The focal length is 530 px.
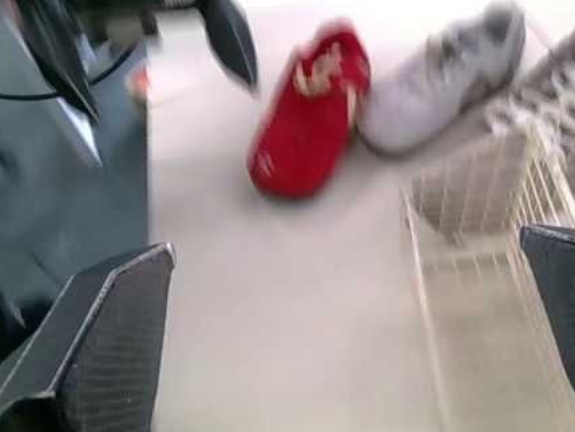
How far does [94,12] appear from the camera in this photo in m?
0.294

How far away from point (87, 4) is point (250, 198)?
19.9cm

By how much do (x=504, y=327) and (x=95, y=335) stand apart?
1.065 ft

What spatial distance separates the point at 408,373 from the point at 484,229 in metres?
0.116

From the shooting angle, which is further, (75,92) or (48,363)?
(75,92)

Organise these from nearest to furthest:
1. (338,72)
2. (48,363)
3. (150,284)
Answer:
1. (48,363)
2. (150,284)
3. (338,72)

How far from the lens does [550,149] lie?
27.0cm

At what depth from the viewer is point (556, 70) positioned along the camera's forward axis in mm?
341

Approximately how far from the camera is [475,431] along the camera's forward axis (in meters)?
0.303

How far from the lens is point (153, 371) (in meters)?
0.090

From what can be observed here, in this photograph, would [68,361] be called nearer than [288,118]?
Yes

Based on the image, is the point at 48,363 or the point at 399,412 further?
the point at 399,412

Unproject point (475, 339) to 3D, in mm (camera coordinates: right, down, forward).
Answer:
(126, 82, 337)

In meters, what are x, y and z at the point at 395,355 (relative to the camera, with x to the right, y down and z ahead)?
(0.072, 0.093, 0.339)

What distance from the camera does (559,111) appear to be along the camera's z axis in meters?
0.292

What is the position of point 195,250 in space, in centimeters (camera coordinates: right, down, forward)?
(-7.1, 2.8, 41.8)

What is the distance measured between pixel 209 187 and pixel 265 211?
0.192 ft

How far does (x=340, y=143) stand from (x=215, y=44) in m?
0.125

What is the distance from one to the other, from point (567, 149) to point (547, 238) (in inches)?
9.47

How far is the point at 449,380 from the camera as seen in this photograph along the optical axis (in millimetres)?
324

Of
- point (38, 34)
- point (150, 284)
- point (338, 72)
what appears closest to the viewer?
point (150, 284)

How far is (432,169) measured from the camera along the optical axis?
0.332 m

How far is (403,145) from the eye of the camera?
0.413m
